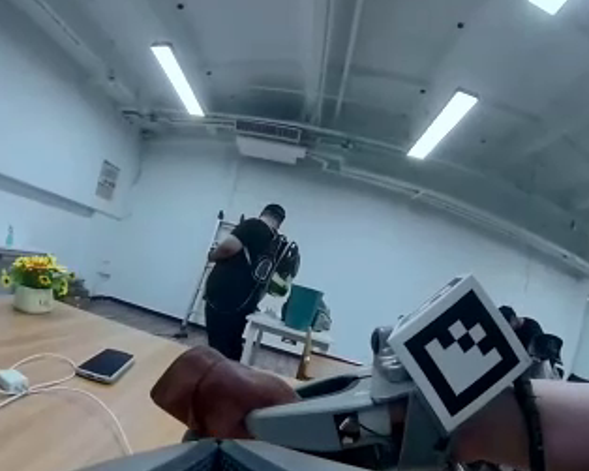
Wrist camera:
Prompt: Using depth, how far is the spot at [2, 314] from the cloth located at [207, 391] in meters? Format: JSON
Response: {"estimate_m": 0.751}

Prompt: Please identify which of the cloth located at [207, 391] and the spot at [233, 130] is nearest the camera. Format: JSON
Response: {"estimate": "cloth located at [207, 391]"}

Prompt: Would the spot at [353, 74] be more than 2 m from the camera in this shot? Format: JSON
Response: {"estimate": true}

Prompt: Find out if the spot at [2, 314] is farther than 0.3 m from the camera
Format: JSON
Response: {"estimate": true}

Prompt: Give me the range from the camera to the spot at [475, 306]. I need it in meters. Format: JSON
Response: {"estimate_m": 0.151}

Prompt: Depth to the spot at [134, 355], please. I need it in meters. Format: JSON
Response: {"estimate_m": 0.561}

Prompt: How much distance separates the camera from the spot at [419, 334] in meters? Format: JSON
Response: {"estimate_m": 0.154}

